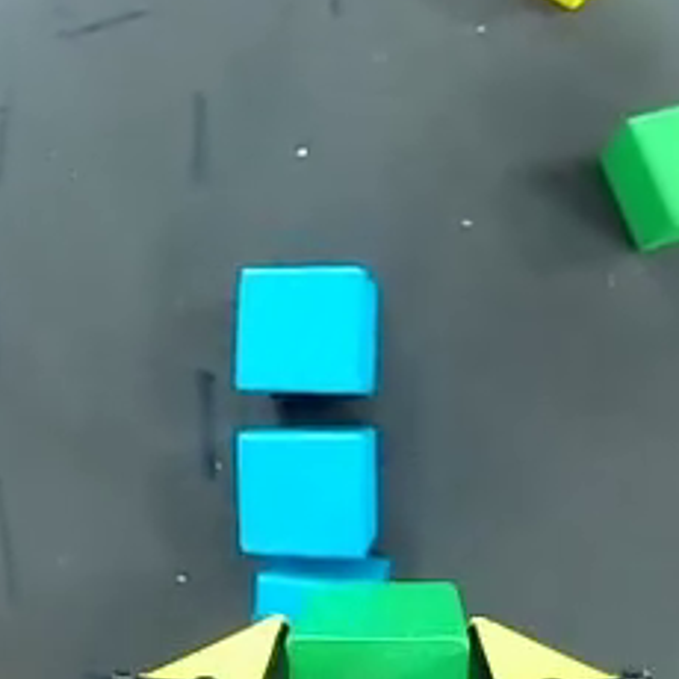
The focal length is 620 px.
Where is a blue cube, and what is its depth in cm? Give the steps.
Location: (305, 317)
Edge pixels: (305, 267), (305, 394)
Apparent size = 394 - 267 = 127 px
Physical size: about 3.0 cm
Distance = focal length * physical size / apparent size = 620 * 3.0 / 127 = 14.6 cm
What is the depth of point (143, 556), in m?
0.18
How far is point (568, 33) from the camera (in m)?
0.17
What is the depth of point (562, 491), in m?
0.17
